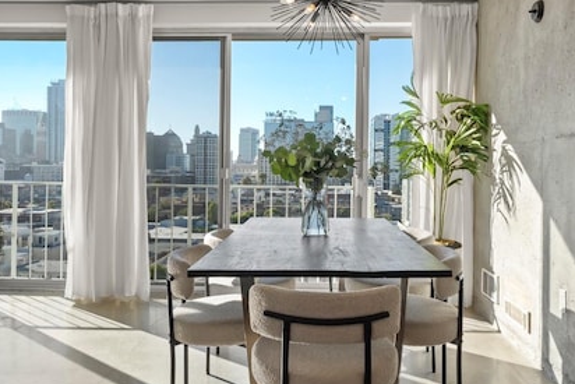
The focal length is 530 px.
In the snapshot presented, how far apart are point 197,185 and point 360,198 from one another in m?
1.62

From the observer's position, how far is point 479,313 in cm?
458

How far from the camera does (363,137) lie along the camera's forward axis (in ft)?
16.6

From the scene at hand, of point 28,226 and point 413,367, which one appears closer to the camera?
point 413,367

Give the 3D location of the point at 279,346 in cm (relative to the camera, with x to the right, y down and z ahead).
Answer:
(-3, 60, 209)

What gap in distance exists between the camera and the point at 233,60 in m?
5.18

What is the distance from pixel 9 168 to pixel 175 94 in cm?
195

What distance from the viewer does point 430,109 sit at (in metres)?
4.77

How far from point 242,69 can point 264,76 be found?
23cm

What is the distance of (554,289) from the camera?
3.20m

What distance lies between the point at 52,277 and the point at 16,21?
260cm

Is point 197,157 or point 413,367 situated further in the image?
point 197,157

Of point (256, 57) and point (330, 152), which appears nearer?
point (330, 152)

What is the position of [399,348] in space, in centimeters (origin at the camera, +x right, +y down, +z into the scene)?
(50, 70, 239)

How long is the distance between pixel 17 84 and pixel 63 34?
2.34ft

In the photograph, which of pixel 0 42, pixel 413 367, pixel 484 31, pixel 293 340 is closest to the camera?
pixel 293 340

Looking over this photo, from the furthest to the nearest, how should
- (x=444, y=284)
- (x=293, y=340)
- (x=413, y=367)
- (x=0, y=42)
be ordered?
(x=0, y=42) → (x=413, y=367) → (x=444, y=284) → (x=293, y=340)

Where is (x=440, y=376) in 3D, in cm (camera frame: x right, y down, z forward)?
(94, 113, 329)

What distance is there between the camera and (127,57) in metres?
4.95

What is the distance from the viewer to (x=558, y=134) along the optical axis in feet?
10.3

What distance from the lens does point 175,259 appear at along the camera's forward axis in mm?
2716

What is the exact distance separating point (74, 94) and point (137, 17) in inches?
36.5

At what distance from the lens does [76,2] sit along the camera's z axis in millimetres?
5044
